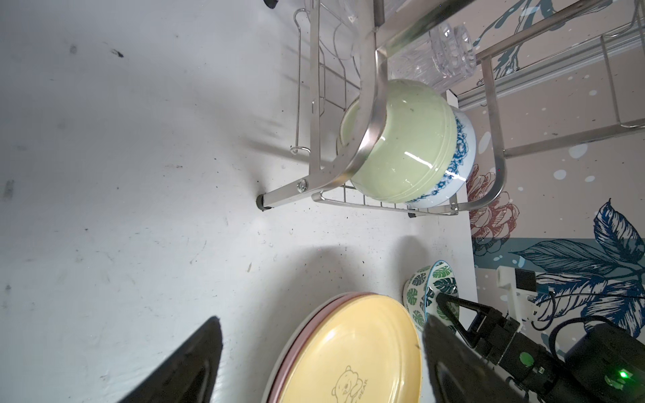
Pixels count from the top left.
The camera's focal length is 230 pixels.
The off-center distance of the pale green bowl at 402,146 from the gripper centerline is 63 mm right.
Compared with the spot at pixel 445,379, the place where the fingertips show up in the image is higher.
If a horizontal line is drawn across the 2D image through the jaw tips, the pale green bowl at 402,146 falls above it.
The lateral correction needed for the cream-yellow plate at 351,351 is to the right.
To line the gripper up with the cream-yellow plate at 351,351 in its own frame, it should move 36 mm right and 167 mm down.
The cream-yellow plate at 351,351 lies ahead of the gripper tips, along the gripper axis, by 90 mm.
